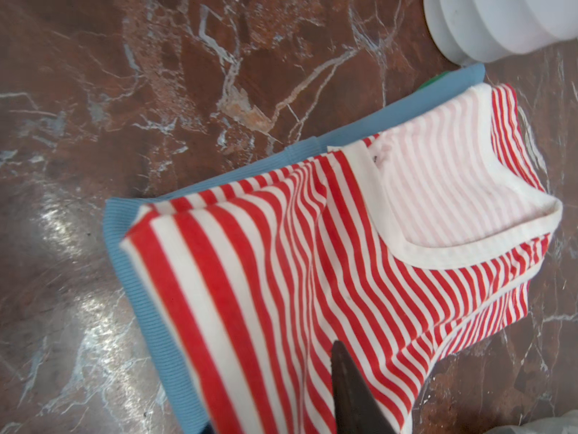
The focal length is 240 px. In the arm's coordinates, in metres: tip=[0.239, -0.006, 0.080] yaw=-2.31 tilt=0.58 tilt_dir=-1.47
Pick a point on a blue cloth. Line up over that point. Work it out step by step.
Blue cloth: at (443, 89)
Where the gripper would land: (252, 291)
Gap right in the image: about 0.131 m
Gap up in the image: about 0.131 m
Image right, in the arm's axes = (cos(yaw), sin(yaw)) = (cos(-2.31), sin(-2.31)) = (-0.674, -0.739)
Image up, in the arm's axes = (-sin(yaw), cos(yaw)) = (0.739, -0.674)
Move = gap right * image right + gap up * image up = 0.131 * (-0.674, -0.739) + 0.131 * (0.739, -0.674) = (0.009, -0.185) m
Goal = tip + move = (0.239, -0.006) + (0.009, -0.185) = (0.248, -0.191) m
Distance to move = sqrt(0.009^2 + (-0.185)^2) = 0.185 m
Lined up to begin with (within 0.02 m)? 0.185 >= 0.02, so no
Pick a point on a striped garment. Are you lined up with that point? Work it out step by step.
Striped garment: at (380, 246)
Where the gripper would land: (252, 291)
Gap right in the image: about 0.069 m
Gap up in the image: about 0.031 m
Image right, in the arm's axes = (cos(yaw), sin(yaw)) = (cos(-2.31), sin(-2.31)) = (-0.674, -0.739)
Image up, in the arm's axes = (-sin(yaw), cos(yaw)) = (0.739, -0.674)
Move = gap right * image right + gap up * image up = 0.069 * (-0.674, -0.739) + 0.031 * (0.739, -0.674) = (-0.024, -0.072) m
Goal = tip + move = (0.239, -0.006) + (-0.024, -0.072) = (0.215, -0.078) m
Distance to move = sqrt((-0.024)^2 + (-0.072)^2) = 0.076 m
Lined up (within 0.02 m)? 0.076 >= 0.02, so no
